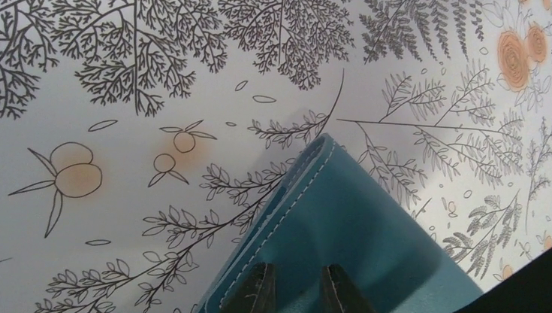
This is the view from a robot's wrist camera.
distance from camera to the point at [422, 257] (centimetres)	12
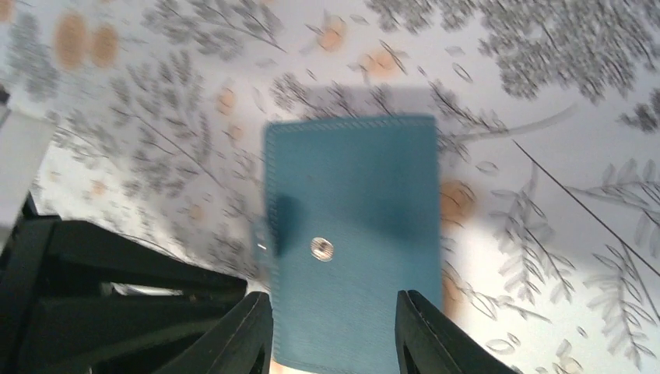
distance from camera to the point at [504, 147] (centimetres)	13
